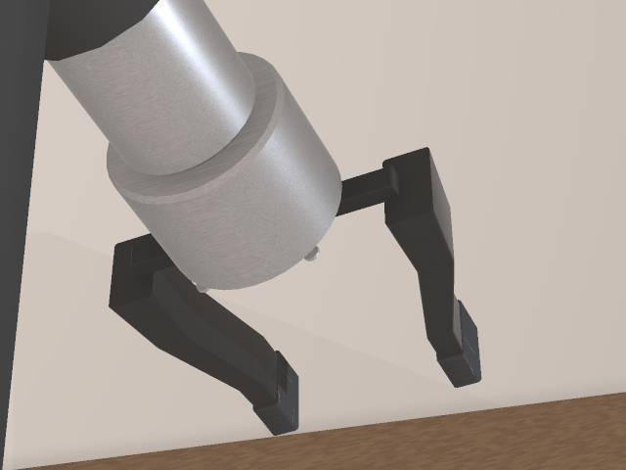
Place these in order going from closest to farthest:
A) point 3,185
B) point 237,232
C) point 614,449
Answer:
point 3,185
point 237,232
point 614,449

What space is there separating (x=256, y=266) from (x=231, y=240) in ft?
0.04

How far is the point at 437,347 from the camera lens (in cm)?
53.1

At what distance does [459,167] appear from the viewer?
14.779ft

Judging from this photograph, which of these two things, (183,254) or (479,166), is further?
(479,166)

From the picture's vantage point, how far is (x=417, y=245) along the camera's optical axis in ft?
1.61

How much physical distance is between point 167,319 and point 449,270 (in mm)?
87

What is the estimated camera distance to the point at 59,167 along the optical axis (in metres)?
3.90

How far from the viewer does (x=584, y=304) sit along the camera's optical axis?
4.82 metres

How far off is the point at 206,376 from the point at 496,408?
93.2 cm

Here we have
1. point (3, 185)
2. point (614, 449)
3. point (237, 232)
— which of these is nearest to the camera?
point (3, 185)

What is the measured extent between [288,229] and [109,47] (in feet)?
0.26

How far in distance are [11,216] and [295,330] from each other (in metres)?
4.06

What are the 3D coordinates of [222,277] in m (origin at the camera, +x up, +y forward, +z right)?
(-0.012, 0.480, -0.026)

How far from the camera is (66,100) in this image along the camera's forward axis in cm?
387.8

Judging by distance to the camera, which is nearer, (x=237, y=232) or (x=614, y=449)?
(x=237, y=232)

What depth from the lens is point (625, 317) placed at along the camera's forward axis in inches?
193.26

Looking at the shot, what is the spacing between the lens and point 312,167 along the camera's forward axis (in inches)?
18.65

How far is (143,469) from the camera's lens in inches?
157.40

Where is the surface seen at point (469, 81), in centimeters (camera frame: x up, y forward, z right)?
(40.4, 447.8, 41.2)

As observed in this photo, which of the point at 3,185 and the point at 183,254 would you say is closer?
the point at 3,185

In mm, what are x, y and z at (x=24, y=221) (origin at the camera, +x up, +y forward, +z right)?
(2, 266, -45)
